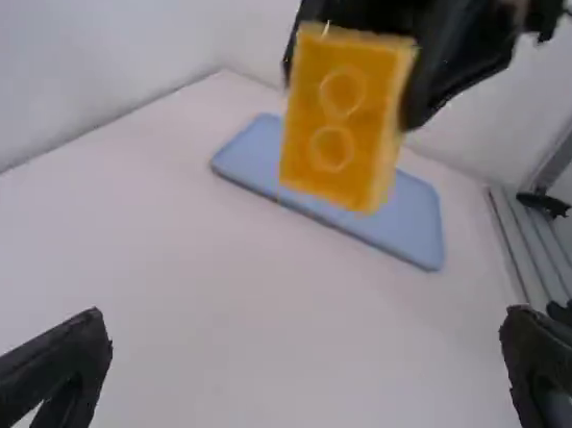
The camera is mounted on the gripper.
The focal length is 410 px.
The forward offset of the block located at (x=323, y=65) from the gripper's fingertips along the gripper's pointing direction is 0.041 metres.
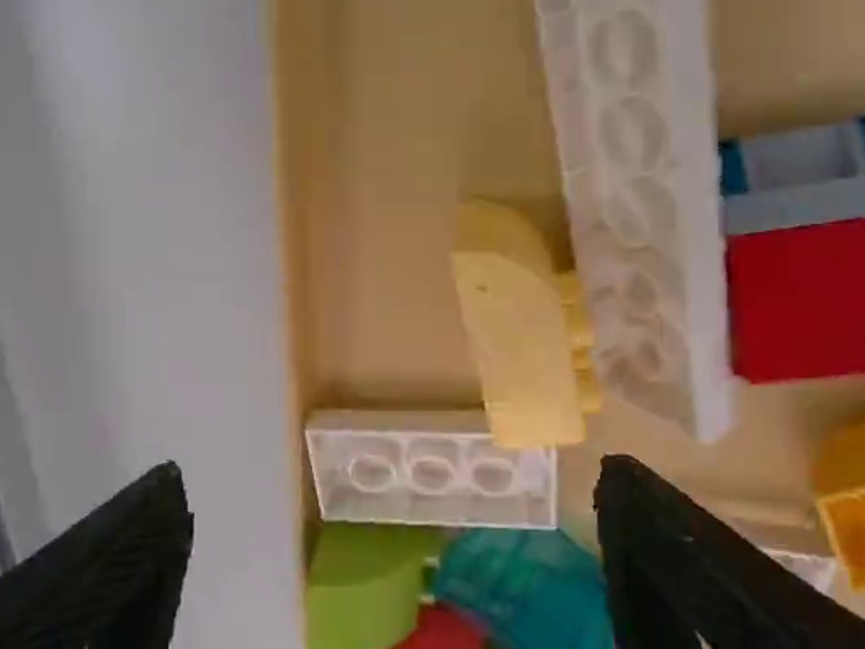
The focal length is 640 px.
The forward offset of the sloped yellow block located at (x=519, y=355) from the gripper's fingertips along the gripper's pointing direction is 0.041 metres.
